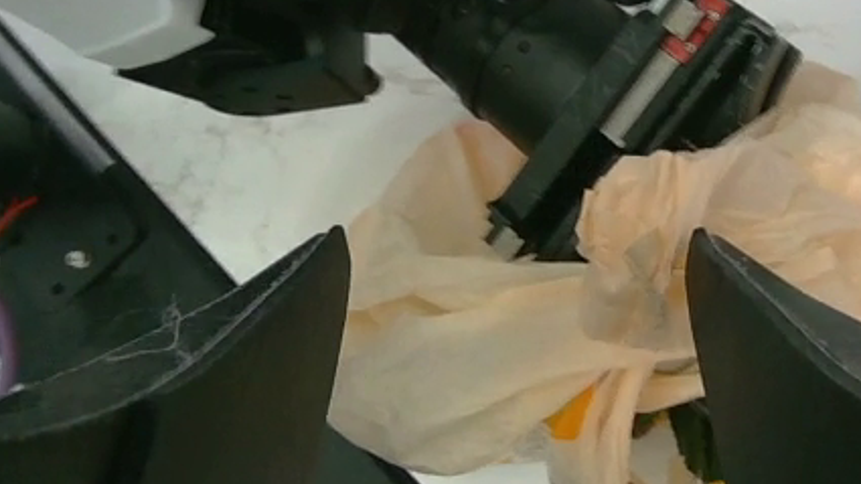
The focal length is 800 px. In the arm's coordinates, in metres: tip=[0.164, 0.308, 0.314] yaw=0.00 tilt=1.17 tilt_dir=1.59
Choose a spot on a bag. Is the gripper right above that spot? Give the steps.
Bag: at (471, 347)
Spot straight below the gripper: (529, 297)
Offset right in the image ≈ -0.017 m
Offset up in the image ≈ -0.013 m
Image right, in the arm's axes = (cos(yaw), sin(yaw)) = (cos(0.00), sin(0.00)) = (1.000, 0.000)
Image up, in the arm's axes = (-sin(yaw), cos(yaw)) = (0.000, 1.000)
Move = offset right · image right + offset up · image up = -0.017 · (1.000, 0.000) + (-0.013) · (0.000, 1.000) = (-0.017, -0.013) m
New position = tip + move = (0.164, 0.308) + (-0.017, -0.013) = (0.147, 0.295) m
Length of the move = √((-0.017)² + (-0.013)²) = 0.021 m
Lined up (within 0.02 m)? 0.021 ≥ 0.02, so no
